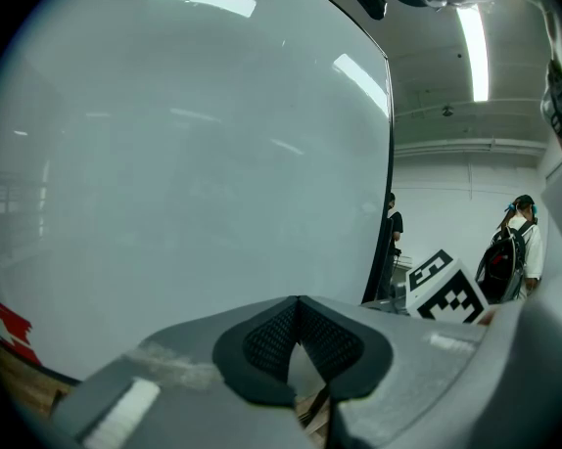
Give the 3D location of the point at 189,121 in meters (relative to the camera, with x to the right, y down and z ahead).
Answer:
(-0.080, -0.086, 0.100)

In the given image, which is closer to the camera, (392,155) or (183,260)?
(183,260)

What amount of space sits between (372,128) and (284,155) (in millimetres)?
201

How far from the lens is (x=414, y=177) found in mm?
1715

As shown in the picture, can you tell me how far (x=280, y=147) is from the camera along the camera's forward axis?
142 mm

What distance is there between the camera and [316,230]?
0.593 ft

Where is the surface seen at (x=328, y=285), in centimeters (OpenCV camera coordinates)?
(7.1, 9.2, 20.8)

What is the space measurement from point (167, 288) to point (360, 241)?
26.6cm

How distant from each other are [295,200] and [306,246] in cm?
6.0

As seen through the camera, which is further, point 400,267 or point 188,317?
point 400,267

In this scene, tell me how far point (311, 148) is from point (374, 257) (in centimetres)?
23.6

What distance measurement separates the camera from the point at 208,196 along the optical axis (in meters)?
0.12

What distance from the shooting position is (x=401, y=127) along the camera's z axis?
5.355 feet

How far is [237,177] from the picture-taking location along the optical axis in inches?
5.08

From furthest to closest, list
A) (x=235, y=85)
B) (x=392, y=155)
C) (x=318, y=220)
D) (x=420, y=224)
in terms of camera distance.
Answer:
(x=420, y=224), (x=392, y=155), (x=318, y=220), (x=235, y=85)

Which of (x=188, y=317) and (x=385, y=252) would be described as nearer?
(x=188, y=317)

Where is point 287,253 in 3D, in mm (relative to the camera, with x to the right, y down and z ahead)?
(7, 34, 167)

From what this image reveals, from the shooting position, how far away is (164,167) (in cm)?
9.9

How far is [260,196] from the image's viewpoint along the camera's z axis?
0.14 m

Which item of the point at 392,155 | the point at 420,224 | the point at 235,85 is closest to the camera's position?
the point at 235,85

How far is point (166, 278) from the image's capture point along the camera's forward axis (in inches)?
4.43

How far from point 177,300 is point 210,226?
0.08 m

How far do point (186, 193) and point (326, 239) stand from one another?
6.58 inches
